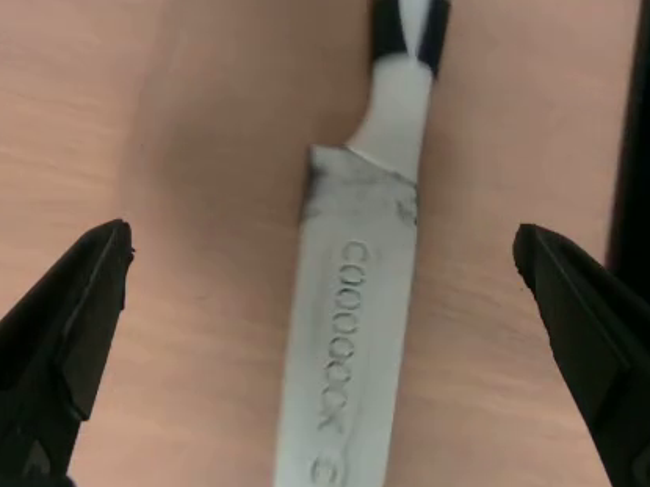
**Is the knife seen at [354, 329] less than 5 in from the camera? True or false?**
False.

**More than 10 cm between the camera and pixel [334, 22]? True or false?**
True.

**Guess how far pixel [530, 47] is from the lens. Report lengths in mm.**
Close to 243 mm.

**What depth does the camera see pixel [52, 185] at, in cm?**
Pixel [52, 185] sits about 21.1 cm away.

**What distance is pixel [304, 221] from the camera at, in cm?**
Roughly 21.5 cm.

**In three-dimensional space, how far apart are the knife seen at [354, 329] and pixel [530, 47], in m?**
About 0.154 m.

